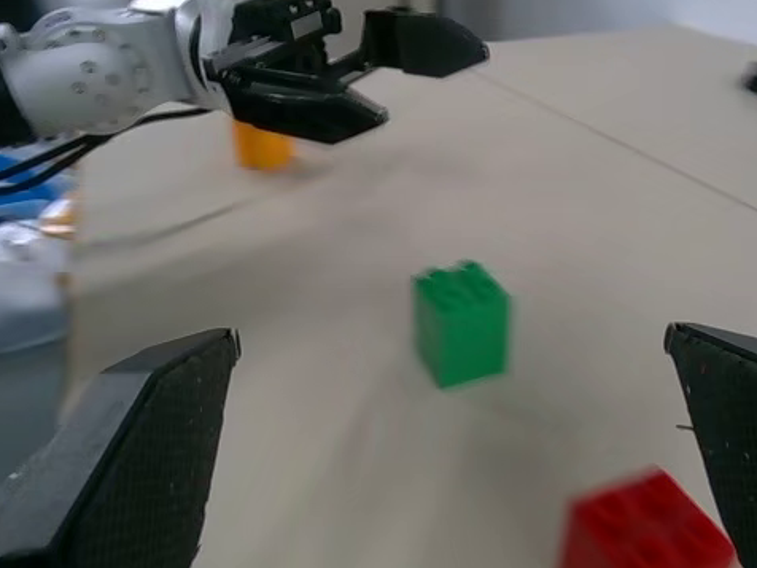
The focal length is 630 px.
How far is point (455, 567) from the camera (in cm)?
19.2
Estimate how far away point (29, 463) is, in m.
0.062
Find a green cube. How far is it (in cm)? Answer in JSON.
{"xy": [461, 306], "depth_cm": 24.6}
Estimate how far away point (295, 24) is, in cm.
30.7
